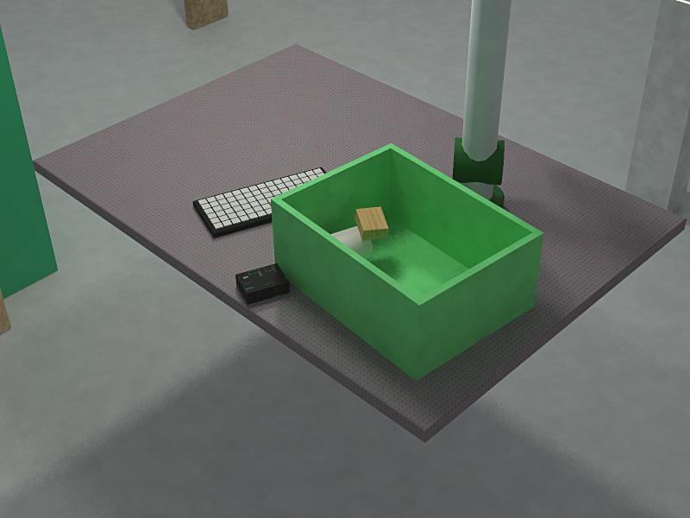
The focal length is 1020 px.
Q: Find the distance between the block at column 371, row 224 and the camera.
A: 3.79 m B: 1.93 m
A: B
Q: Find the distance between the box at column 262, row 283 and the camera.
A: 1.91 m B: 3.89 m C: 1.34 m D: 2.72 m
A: A
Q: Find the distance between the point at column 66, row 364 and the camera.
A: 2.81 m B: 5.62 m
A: A
